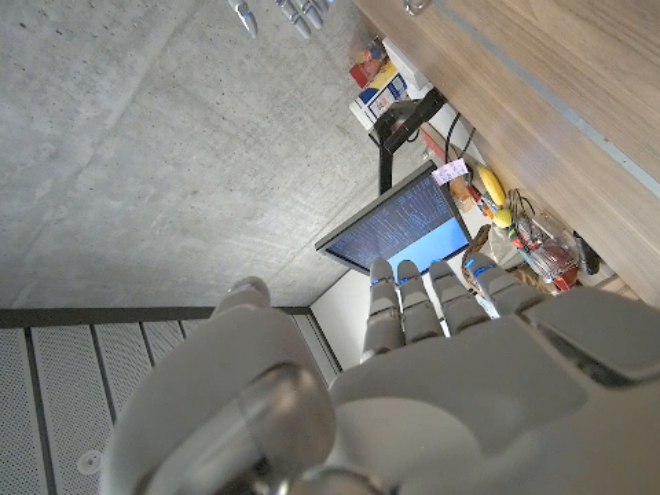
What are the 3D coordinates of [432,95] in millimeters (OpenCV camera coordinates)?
(245, -329, 712)

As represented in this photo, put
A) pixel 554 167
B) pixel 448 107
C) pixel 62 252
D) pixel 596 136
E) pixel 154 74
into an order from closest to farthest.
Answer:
pixel 596 136 < pixel 554 167 < pixel 448 107 < pixel 154 74 < pixel 62 252

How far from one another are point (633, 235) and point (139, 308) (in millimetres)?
1921

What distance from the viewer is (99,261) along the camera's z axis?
134.8 centimetres

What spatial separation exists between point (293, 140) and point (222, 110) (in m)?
0.320

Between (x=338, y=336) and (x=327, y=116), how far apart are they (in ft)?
5.954

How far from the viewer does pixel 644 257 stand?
346 mm

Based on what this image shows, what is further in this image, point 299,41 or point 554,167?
point 299,41

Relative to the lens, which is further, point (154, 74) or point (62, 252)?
point (62, 252)

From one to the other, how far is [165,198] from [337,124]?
763 mm

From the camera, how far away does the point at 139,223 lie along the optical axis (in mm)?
1309

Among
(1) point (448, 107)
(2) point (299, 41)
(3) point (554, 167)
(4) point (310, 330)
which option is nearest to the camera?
(3) point (554, 167)

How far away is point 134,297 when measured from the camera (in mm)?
1605

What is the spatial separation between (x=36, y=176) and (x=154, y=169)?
0.297 meters

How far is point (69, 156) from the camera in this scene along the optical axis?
39.93 inches

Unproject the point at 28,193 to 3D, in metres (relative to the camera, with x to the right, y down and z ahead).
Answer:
(-0.892, -0.145, 1.032)

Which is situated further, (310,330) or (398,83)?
(310,330)

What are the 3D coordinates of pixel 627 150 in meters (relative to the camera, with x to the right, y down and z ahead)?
(0.276, -0.083, 0.257)

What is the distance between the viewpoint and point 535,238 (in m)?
0.790

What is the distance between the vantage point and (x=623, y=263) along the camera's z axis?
40.6cm

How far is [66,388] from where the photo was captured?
1.245 meters

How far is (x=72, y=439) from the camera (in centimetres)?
115.6

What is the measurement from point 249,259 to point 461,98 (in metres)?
1.503
